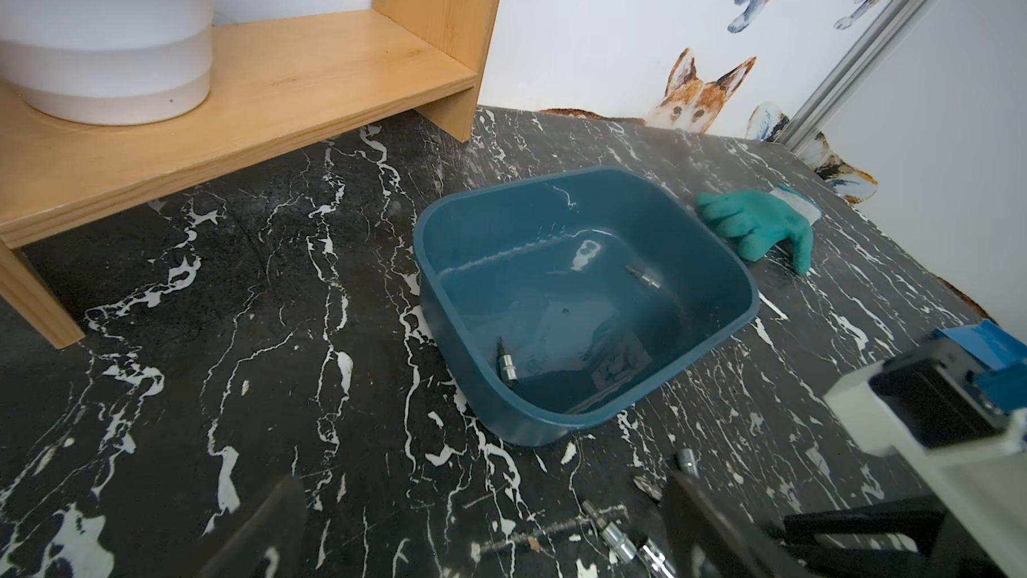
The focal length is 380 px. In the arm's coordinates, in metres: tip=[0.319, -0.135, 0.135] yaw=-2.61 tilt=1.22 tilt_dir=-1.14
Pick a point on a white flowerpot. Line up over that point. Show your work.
White flowerpot: pixel (87, 21)
Spot straight below the gripper: (421, 571)
Error right in the image ≈ -0.185 m
Error up in the image ≈ 0.167 m
Image right, in the arm's axes = (cos(yaw), sin(yaw)) = (cos(-2.61), sin(-2.61)) = (-0.862, -0.507)
Image up, in the arm's axes = (-sin(yaw), cos(yaw)) = (0.507, -0.862)
Move = error right × image right + error up × image up = -0.185 × (-0.862, -0.507) + 0.167 × (0.507, -0.862) = (0.244, -0.050) m
New position = tip + move = (0.319, -0.135) + (0.244, -0.050) = (0.563, -0.185) m
Distance to move = √(0.244² + (-0.050)²) = 0.249 m
Lined up to begin with (within 0.02 m)? 0.249 ≥ 0.02, so no
